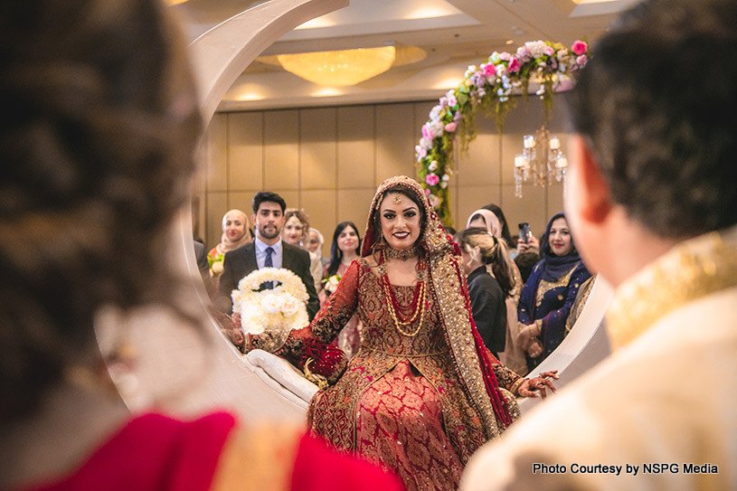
[request] Not the length, the width: how wide is the white flower bouquet at (270,302) in feet? Roughly is fine.
[reply] 1 ft
[request] Confirm or deny: the layered beaded necklace at (417,299) is wider than 0.26 ft.
A. No B. Yes
[reply] B. Yes
[request] what is distance between the layered beaded necklace at (417,299) and the white flower bouquet at (270,302)
Measure in feet. Roughly is fine.
[reply] 2 ft
